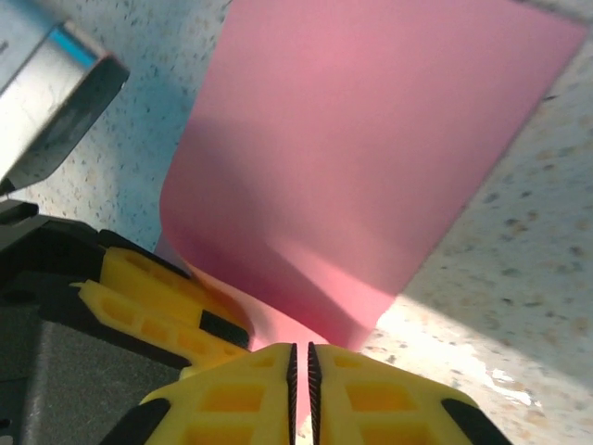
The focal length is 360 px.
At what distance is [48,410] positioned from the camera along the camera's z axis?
86 millimetres

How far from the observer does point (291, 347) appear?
0.086 metres

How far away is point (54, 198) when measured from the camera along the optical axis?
0.201m

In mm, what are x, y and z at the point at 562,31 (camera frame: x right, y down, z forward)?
(59, -44, 81)

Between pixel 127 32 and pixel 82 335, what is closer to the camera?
pixel 82 335

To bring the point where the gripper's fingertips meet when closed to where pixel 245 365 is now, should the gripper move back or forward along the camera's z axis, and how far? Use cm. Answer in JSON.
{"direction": "back", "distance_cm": 1.8}

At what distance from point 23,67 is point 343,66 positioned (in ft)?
0.262

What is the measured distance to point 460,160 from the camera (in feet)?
0.315

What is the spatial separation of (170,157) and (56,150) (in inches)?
1.73

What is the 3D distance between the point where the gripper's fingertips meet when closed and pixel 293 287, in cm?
4.1

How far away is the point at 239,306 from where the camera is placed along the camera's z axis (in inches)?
5.77

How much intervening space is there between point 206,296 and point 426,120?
0.105m

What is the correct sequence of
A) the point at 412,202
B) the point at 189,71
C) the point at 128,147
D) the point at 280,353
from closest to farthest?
the point at 280,353 → the point at 412,202 → the point at 189,71 → the point at 128,147

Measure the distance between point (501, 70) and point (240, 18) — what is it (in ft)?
0.271

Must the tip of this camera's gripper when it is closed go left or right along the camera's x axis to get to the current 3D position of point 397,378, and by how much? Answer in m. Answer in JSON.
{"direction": "right", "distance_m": 0.018}

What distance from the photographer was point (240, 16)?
120 millimetres

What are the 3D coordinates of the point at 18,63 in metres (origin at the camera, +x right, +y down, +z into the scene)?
(-0.062, -0.036, 0.080)

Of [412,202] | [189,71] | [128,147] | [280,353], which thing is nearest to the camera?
[280,353]

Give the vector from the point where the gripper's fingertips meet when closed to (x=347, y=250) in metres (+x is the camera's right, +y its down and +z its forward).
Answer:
(0.015, -0.027, 0.025)

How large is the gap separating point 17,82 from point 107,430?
0.086 m

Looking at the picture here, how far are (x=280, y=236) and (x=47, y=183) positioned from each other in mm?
154

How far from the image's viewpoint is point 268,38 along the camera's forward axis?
117 mm

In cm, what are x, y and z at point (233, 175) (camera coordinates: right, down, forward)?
(-2.4, -1.9, 13.5)

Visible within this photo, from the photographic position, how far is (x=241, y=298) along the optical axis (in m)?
0.145

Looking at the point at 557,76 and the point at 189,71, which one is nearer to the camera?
the point at 557,76

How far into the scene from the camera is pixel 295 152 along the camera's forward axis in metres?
0.120
